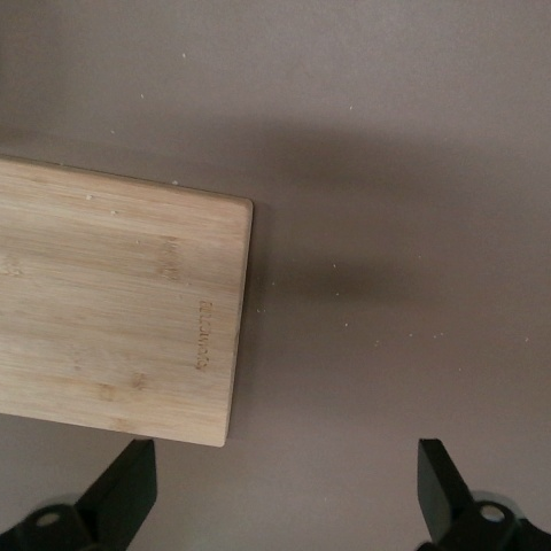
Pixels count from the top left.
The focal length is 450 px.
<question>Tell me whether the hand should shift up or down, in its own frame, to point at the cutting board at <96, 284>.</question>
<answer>Move up.</answer>
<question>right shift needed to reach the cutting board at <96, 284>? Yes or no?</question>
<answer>no</answer>
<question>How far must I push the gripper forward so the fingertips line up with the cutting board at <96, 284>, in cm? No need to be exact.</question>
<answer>About 19 cm, forward only.</answer>
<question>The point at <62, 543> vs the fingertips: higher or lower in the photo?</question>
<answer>In the photo, the point at <62, 543> appears lower than the fingertips.</answer>
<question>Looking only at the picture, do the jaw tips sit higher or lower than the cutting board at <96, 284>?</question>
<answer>The jaw tips are lower in the picture.</answer>
